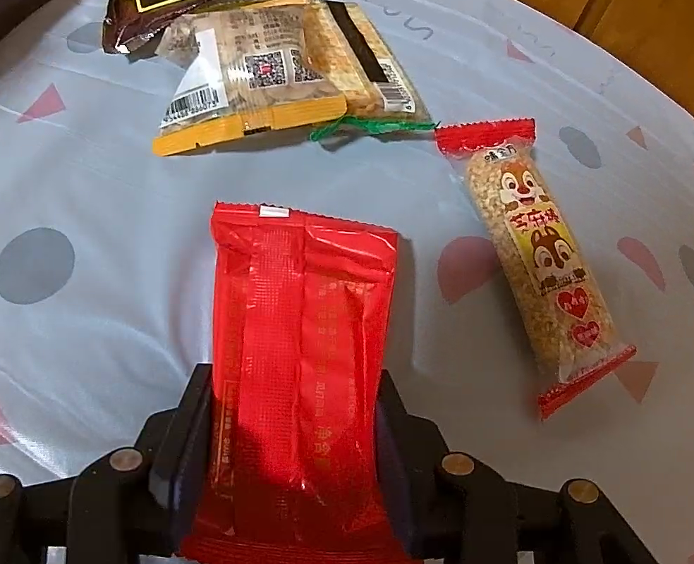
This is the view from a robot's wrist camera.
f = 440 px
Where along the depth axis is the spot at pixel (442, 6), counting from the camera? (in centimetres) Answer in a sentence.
The spot at pixel (442, 6) has a depth from the camera of 25.9 cm.
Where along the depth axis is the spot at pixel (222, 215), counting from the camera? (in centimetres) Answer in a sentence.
The spot at pixel (222, 215) has a depth from the camera of 13.0 cm.
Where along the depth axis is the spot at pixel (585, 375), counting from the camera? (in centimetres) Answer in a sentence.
The spot at pixel (585, 375) has a depth from the camera of 13.3 cm.
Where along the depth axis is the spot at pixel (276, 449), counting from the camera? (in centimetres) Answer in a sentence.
The spot at pixel (276, 449) has a depth from the camera of 9.6 cm.
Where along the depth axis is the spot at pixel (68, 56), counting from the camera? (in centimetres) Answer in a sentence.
The spot at pixel (68, 56) has a depth from the camera of 16.8 cm.
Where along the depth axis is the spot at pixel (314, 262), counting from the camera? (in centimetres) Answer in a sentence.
The spot at pixel (314, 262) has a depth from the camera of 12.4 cm.
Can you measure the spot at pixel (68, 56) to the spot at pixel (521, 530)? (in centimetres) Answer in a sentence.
Measured point to point, the spot at pixel (68, 56) and the spot at pixel (521, 530) are 26.0 cm apart.
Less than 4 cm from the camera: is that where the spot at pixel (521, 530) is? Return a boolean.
False
